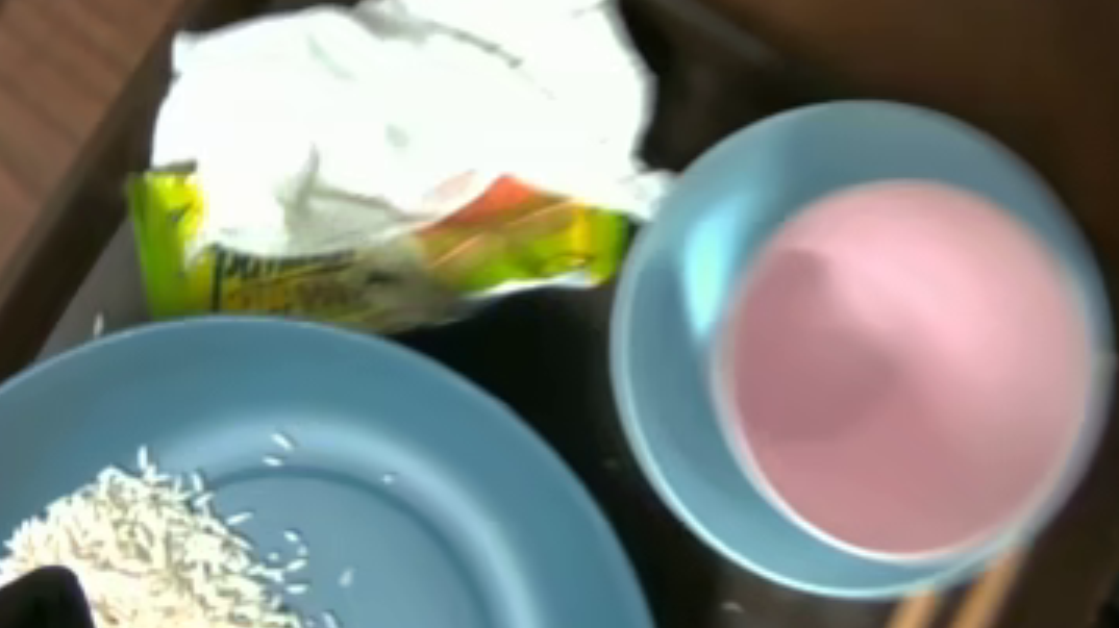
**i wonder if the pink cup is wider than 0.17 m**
nope

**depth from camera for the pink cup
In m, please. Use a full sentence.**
Along the camera's viewing axis, the pink cup is 0.216 m out.

